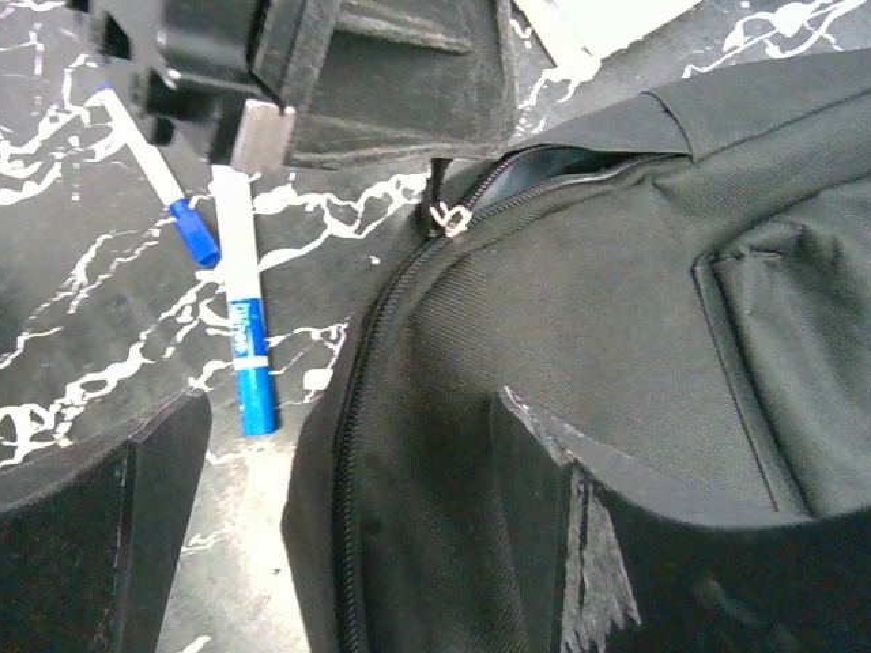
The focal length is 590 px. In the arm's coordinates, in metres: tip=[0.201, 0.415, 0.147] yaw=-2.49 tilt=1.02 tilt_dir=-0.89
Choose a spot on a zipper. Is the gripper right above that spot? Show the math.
Zipper: at (346, 438)
Where the gripper would land: (350, 403)
Offset right in the image ≈ -0.001 m
Offset up in the image ≈ -0.009 m
Image right, in the arm's axes = (cos(yaw), sin(yaw)) = (cos(-2.49), sin(-2.49)) = (-0.795, -0.606)
Image up, in the arm's axes = (-sin(yaw), cos(yaw)) = (0.606, -0.795)
Move = offset right × image right + offset up × image up = -0.001 × (-0.795, -0.606) + (-0.009) × (0.606, -0.795) = (-0.005, 0.008) m
Goal = tip + move = (0.201, 0.415) + (-0.005, 0.008) = (0.196, 0.423) m
Length of the move = √((-0.005)² + 0.008²) = 0.009 m
Lined up (within 0.02 m)? 0.009 < 0.02, so yes
